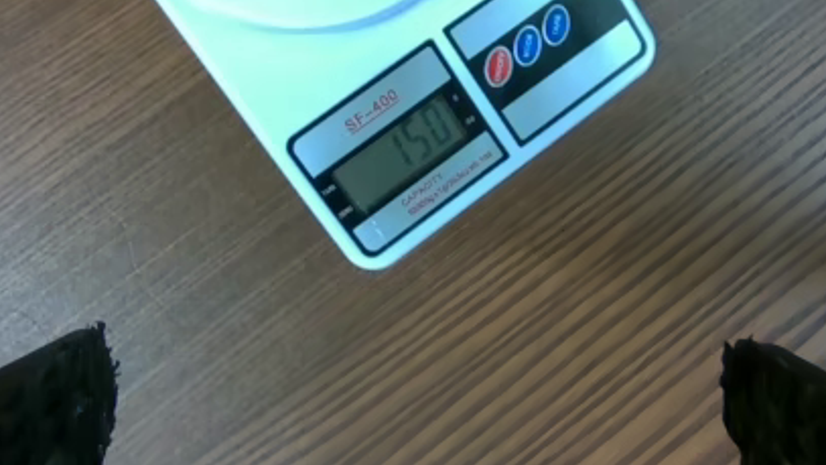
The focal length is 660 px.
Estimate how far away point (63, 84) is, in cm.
25.1
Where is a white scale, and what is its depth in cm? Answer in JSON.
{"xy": [463, 53], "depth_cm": 25.3}
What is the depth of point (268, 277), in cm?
26.0
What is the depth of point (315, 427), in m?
0.262
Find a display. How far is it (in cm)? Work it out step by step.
Pixel: (419, 143)
Edges: (346, 193), (453, 116)
Size in the image = √((453 - 346)² + (193 - 116)²) = 132 px
Physical size ≈ 5.0 cm
Depth = focal length · physical size / size in the image = 660 · 5.0 / 132 = 25.0 cm
